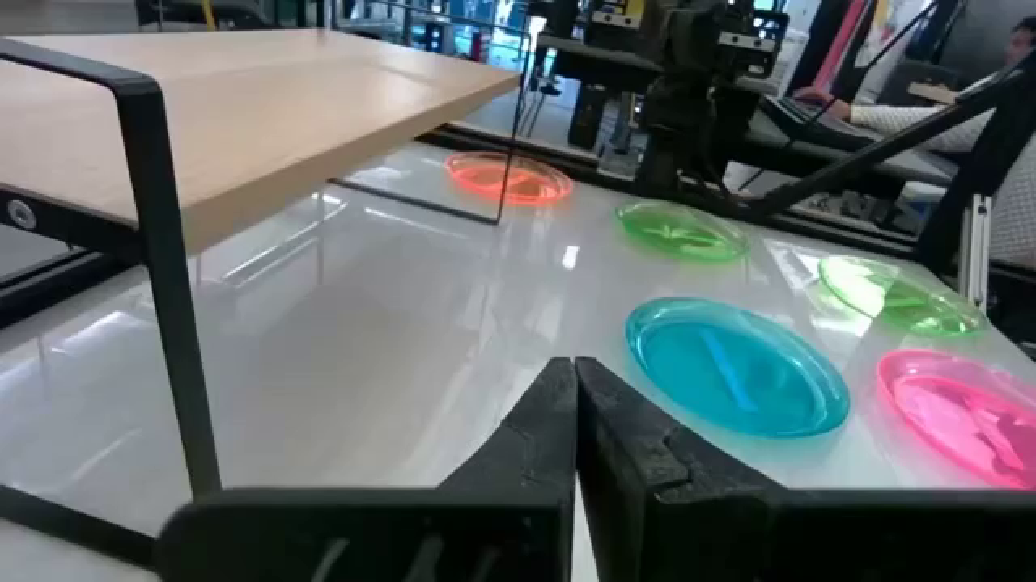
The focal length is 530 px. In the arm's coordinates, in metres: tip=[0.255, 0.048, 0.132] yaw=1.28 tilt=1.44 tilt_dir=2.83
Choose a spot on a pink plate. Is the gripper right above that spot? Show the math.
Pink plate: at (944, 388)
Spot straight below the gripper: below the image
Offset right in the image ≈ 0.350 m
Offset up in the image ≈ 0.243 m
Image right, in the arm's axes = (cos(yaw), sin(yaw)) = (cos(1.28), sin(1.28)) = (0.287, 0.958)
Image up, in the arm's axes = (-sin(yaw), cos(yaw)) = (-0.958, 0.287)
Move = offset right × image right + offset up × image up = 0.350 × (0.287, 0.958) + 0.243 × (-0.958, 0.287) = (-0.132, 0.405) m
New position = tip + move = (0.255, 0.048) + (-0.132, 0.405) = (0.123, 0.453) m
Distance to move = √((-0.132)² + 0.405²) = 0.426 m
Lined up (within 0.02 m)? 0.426 ≥ 0.02, so no
